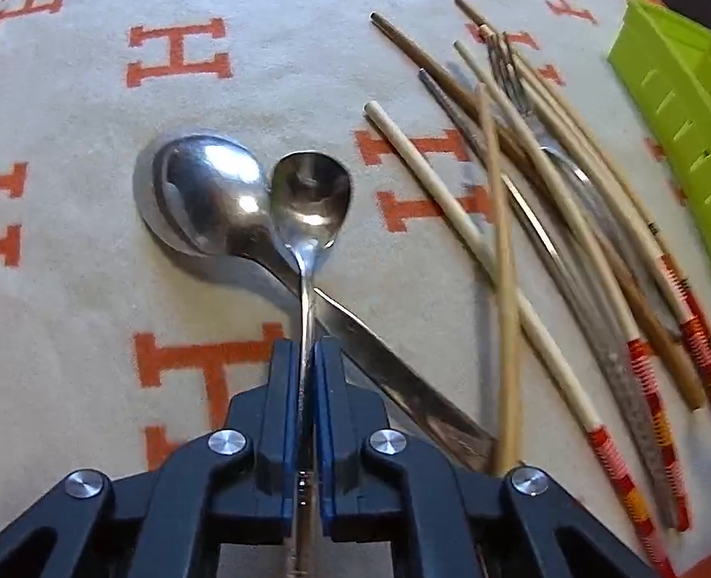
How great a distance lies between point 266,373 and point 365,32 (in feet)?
0.54

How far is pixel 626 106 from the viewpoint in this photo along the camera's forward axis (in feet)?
0.73

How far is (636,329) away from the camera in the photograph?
155 millimetres

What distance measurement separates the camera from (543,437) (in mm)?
142

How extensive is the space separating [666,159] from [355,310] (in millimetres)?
212

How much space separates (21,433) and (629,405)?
21.0 cm

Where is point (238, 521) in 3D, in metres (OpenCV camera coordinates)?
(-0.019, 0.040, 0.069)

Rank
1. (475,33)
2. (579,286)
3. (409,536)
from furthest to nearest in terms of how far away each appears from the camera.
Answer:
(475,33), (579,286), (409,536)

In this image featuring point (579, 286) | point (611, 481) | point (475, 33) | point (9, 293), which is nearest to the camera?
point (9, 293)

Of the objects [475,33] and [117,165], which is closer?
[117,165]

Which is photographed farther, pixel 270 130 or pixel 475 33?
pixel 475 33

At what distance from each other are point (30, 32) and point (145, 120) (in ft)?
0.34

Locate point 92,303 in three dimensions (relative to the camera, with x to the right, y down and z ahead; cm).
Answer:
(-8.1, 0.6, 12.6)

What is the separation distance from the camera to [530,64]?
206mm

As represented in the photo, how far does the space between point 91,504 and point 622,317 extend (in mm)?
178

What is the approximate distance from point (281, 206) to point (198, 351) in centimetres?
5.0

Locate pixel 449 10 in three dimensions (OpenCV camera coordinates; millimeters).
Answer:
(57, -152, 218)

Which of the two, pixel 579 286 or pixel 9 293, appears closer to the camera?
pixel 9 293

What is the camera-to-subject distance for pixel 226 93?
0.17 meters

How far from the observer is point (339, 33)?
19.2 centimetres

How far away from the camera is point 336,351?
4.48 inches

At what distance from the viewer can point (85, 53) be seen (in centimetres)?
16.0

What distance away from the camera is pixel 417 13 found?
0.21 metres
